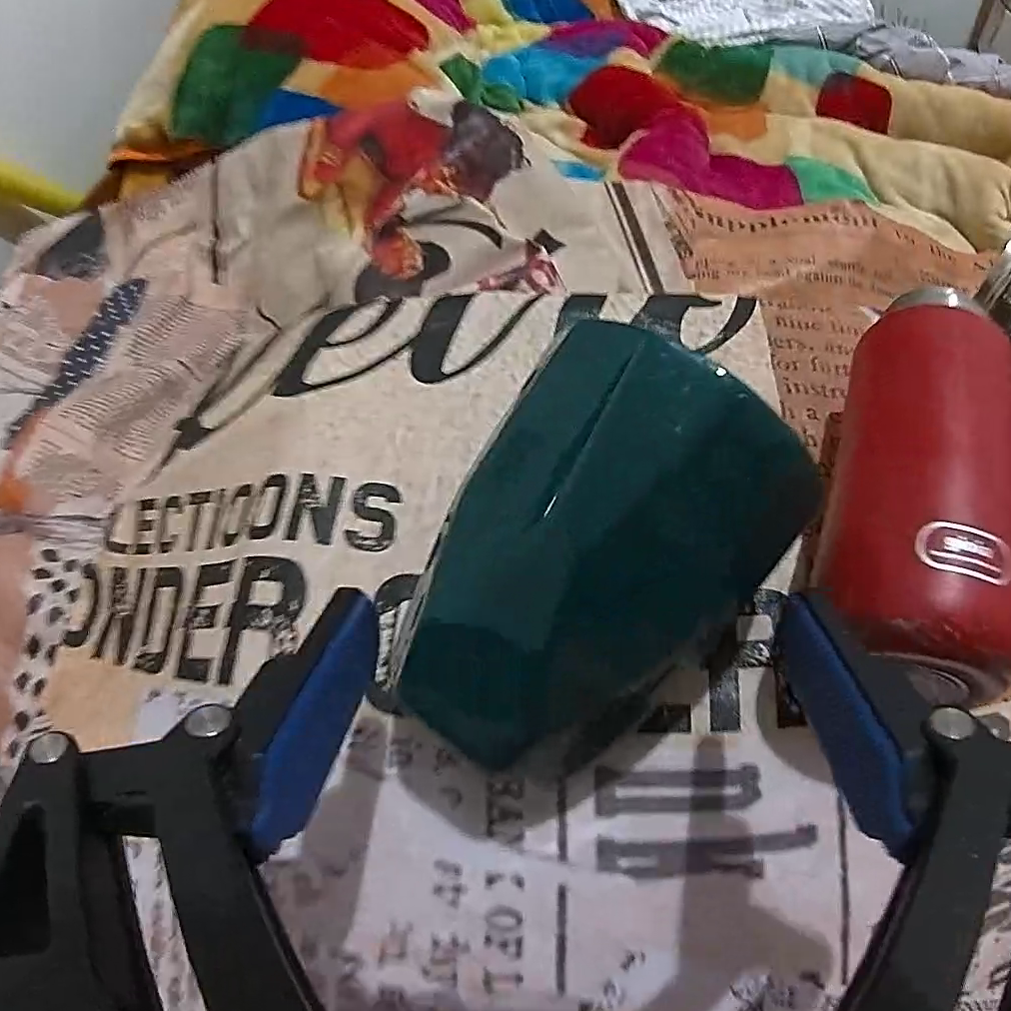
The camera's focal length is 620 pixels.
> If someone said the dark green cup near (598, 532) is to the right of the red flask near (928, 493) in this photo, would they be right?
no
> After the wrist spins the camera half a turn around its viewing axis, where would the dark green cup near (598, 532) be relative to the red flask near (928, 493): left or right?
right
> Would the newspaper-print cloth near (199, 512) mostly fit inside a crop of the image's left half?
yes
